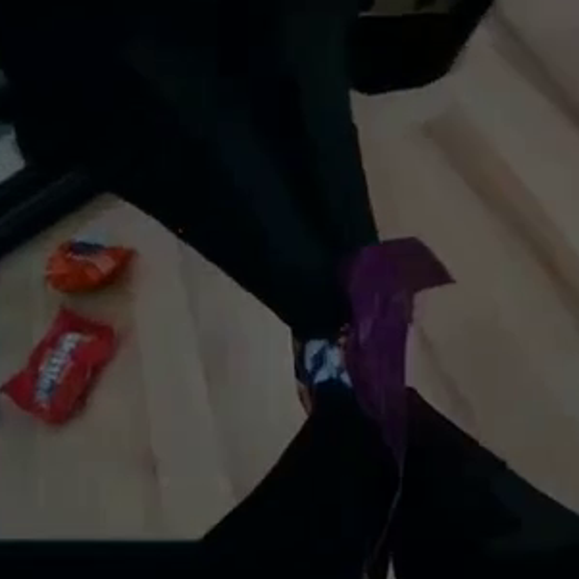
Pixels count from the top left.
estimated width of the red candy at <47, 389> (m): 0.080
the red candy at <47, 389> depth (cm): 44.5
